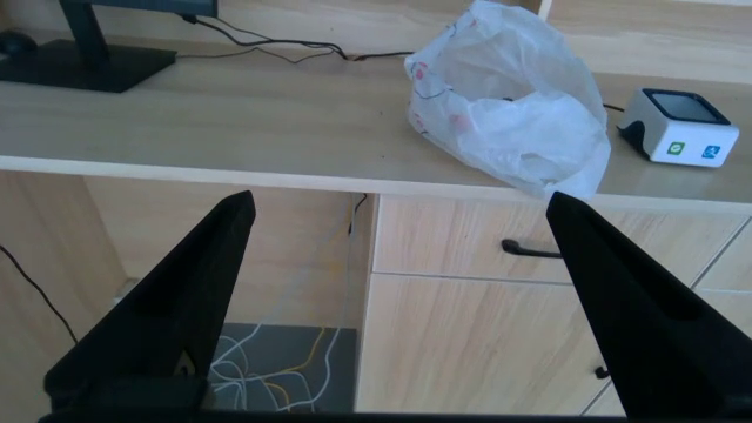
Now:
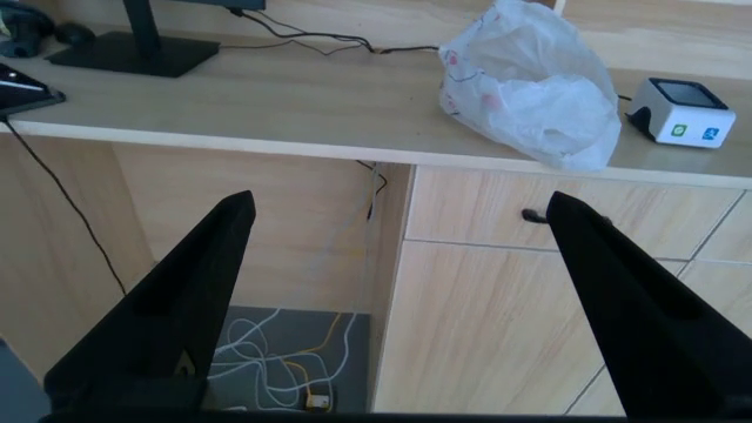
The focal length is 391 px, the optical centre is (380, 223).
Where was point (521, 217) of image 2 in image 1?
[500, 248]
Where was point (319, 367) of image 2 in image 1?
[301, 387]
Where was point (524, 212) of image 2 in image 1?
[504, 242]
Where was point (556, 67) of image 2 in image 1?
[540, 77]
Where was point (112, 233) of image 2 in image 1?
[76, 252]
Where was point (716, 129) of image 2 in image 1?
[717, 147]
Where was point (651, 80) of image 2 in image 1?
[645, 91]
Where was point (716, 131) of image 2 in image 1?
[717, 148]
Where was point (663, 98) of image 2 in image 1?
[658, 112]
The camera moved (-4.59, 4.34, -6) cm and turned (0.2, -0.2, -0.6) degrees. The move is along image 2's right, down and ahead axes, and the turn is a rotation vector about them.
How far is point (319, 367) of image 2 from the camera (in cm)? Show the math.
Same point in image 1: (301, 387)
Lens distortion: small
Without the rotation = (301, 387) rotated by (-0.2, 0.2, 0.6) degrees = (301, 388)
Disparity in y = 388 - 367 = 21 px
Pixels from centre = 388 - 223 = 165 px
Depth = (focal length × move down - pixels from centre × move ahead) / disparity = (391 × 4.34 - 165 × (-6)) / 21 = (1696.94 - (-990)) / 21 = 2686.94 / 21 = 127.9 cm
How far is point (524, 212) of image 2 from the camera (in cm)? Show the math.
Same point in image 1: (504, 242)
Lens distortion: small
Without the rotation = (504, 242) rotated by (-0.2, 0.2, 0.6) degrees = (505, 245)
Disparity in y = 245 - 212 = 33 px
Pixels from centre = 245 - 223 = 22 px
Depth = (focal length × move down - pixels from centre × move ahead) / disparity = (391 × 4.34 - 22 × (-6)) / 33 = (1696.94 - (-132)) / 33 = 1828.94 / 33 = 55.4 cm
